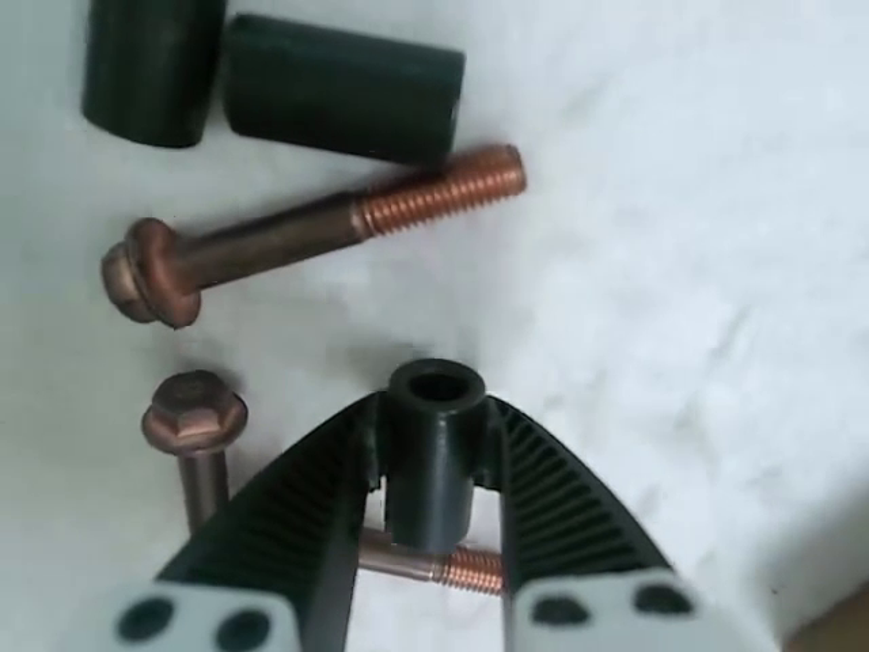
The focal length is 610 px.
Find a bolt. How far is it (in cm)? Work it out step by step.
Pixel: (314, 231)
Edge pixels: (105, 285), (514, 196)
Apparent size = √((514 - 105)² + (285 - 196)²) = 419 px
True size ≈ 7.8 cm
Distance = focal length × true size / apparent size = 610 × 7.8 / 419 = 11.4 cm
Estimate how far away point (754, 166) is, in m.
0.108
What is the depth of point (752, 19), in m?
0.097
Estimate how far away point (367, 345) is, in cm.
12.8
